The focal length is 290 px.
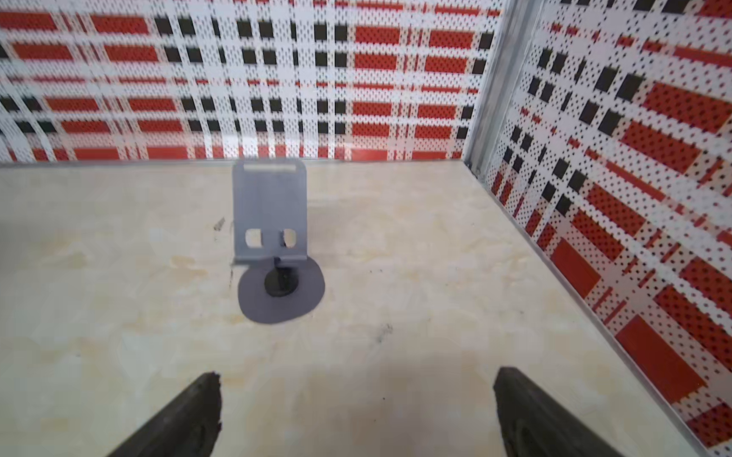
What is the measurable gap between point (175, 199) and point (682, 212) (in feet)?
1.817

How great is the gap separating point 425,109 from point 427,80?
0.043 m

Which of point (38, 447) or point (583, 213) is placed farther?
point (583, 213)

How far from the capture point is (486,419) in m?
0.207

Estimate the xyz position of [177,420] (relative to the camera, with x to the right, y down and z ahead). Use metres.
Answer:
(-0.050, 0.047, 0.072)

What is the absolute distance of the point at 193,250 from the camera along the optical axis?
0.308 metres

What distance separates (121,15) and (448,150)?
539 mm

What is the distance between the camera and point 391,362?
23.2 centimetres

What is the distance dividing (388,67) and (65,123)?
0.536 metres

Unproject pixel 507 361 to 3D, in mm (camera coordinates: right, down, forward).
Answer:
(118, 105, 241)

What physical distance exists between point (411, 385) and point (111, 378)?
0.745 feet

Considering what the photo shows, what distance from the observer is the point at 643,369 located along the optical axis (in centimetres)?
30.0

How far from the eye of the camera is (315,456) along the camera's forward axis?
181 millimetres

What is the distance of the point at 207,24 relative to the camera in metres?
0.405

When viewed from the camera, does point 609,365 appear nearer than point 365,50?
Yes

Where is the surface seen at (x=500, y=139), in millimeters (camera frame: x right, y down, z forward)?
(236, -145, 516)

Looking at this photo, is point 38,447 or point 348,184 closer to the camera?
point 38,447

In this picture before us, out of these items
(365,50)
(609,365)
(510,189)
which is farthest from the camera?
(510,189)

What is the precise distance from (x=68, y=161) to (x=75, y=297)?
1.245 ft

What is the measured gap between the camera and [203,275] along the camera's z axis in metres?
0.283

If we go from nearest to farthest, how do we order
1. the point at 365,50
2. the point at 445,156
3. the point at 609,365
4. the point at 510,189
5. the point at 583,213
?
the point at 609,365
the point at 583,213
the point at 365,50
the point at 510,189
the point at 445,156

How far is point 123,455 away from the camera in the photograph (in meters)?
0.059

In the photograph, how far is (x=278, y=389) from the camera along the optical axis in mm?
209
